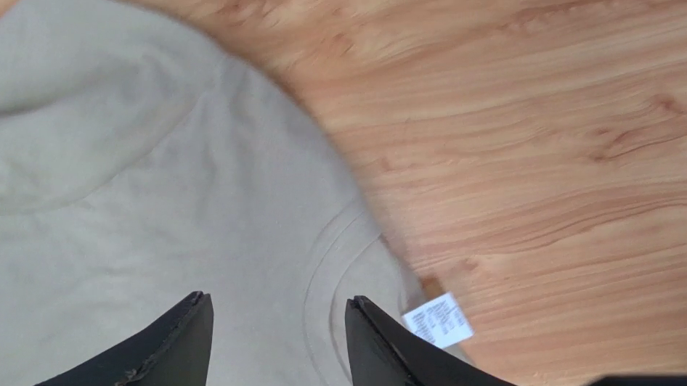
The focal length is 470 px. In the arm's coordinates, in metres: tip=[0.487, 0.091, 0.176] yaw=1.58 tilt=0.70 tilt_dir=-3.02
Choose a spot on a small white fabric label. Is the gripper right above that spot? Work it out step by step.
Small white fabric label: pixel (437, 321)
Where the gripper would land: (301, 230)
Error right in the picture ≈ 0.088 m
Error up in the picture ≈ -0.058 m
Picture right, in the arm's axes = (cos(yaw), sin(yaw)) = (cos(1.58), sin(1.58)) = (-0.009, 1.000)
Picture up, in the arm's axes = (-sin(yaw), cos(yaw)) = (-1.000, -0.009)
Move = error right * picture right + error up * picture up = 0.088 * (-0.009, 1.000) + (-0.058) * (-1.000, -0.009) = (0.057, 0.089) m
New position = tip + move = (0.487, 0.091) + (0.057, 0.089) = (0.544, 0.180) m
Distance to move = sqrt(0.057^2 + 0.089^2) = 0.106 m
Lined up (within 0.02 m)? 0.106 >= 0.02, so no
